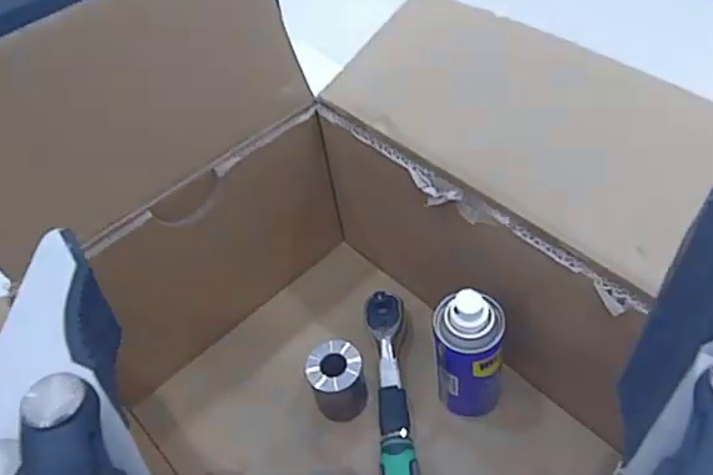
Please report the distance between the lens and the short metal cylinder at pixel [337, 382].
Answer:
About 39.1cm.
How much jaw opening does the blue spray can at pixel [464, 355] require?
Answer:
It measures about 3.9cm.
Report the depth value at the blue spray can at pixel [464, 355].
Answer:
Roughly 35.2cm.
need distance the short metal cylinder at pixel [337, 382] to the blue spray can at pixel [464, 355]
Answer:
9.3cm
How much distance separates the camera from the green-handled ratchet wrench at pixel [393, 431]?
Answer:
Somewhere near 39.4cm.
